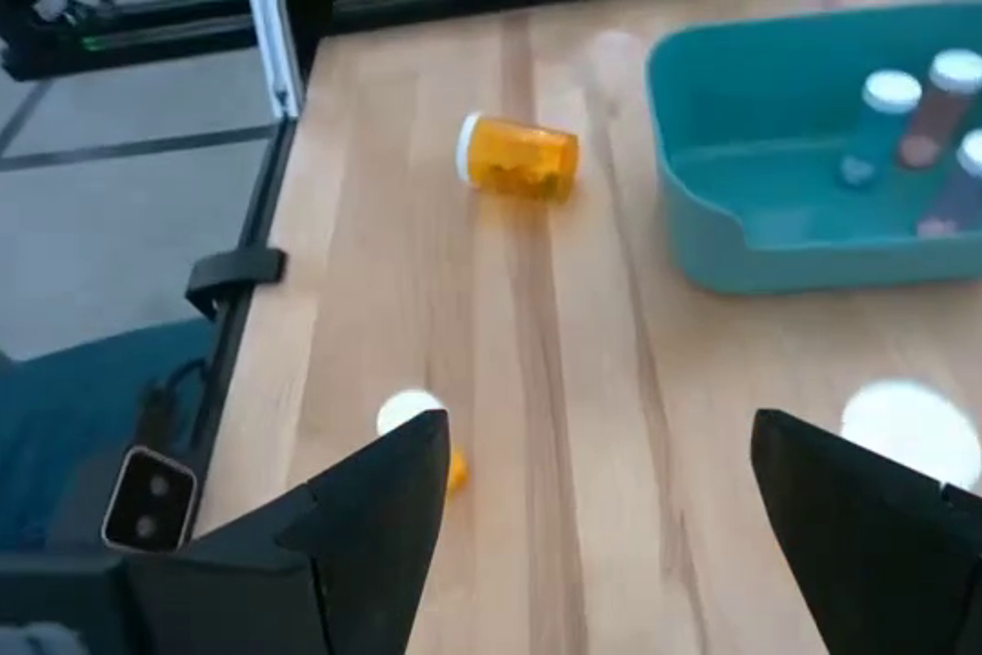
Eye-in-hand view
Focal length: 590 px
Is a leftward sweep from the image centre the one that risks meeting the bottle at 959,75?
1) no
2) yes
1) no

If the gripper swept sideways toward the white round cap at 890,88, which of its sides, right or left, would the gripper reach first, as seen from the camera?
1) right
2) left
2) left

